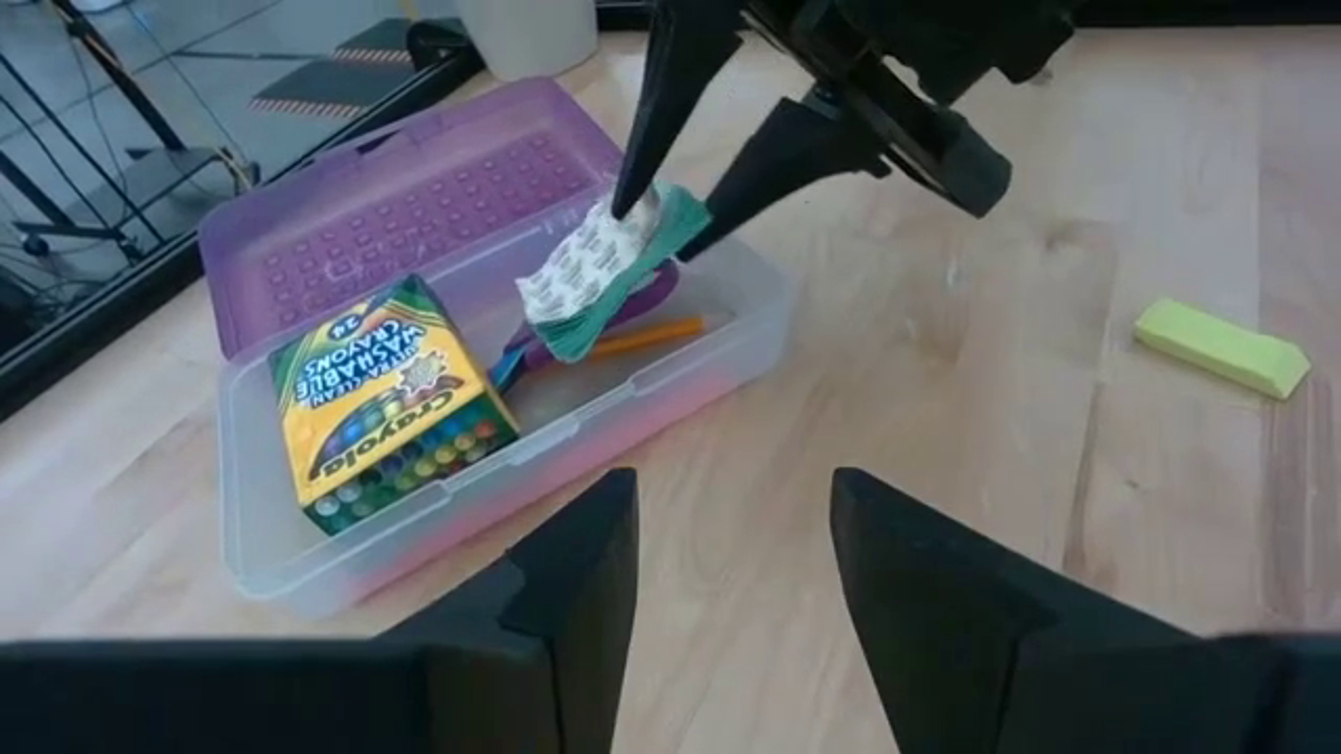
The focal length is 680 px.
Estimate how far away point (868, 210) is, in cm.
33.9
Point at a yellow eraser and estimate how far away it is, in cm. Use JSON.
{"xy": [1249, 357], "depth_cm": 22.9}
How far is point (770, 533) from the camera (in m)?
0.23
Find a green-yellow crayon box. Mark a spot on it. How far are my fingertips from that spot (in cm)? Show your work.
Where the fingertips would meet: at (738, 501), depth ≈ 11.0 cm
Green-yellow crayon box: at (392, 411), depth ≈ 24.1 cm
Ahead = object depth - fingertip depth = 24.1 - 11.0 = 13.1 cm
Right of the fingertips ≈ -11.1 cm
Down from the fingertips ≈ -0.9 cm
Distance = sqrt(ahead^2 + right^2 + down^2) = sqrt(13.1^2 + (-11.1)^2 + (-0.9)^2) = 17.2 cm
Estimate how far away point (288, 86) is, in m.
3.42
